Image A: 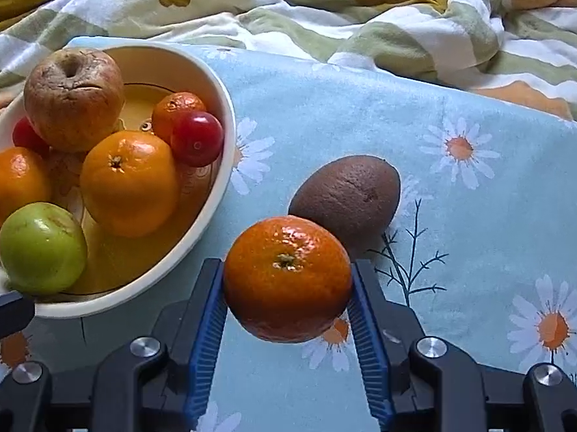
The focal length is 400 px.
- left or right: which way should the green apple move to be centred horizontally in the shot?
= right
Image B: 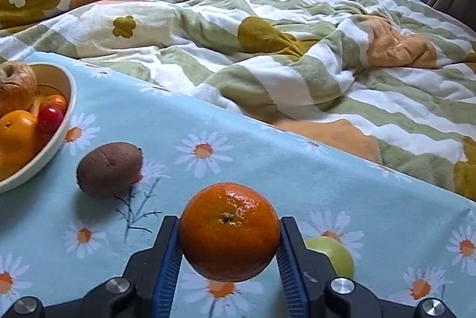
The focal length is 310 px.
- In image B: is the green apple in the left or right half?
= right
